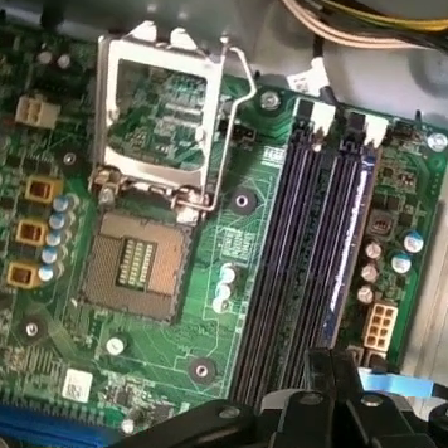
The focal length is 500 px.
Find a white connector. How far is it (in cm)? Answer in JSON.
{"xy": [375, 327], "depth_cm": 20.4}
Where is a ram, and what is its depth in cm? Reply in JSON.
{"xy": [351, 229], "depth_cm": 19.9}
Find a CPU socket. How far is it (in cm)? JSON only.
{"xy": [150, 261], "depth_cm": 21.1}
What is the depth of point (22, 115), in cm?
19.8
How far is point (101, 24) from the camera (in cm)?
20.8
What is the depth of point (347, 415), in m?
0.11
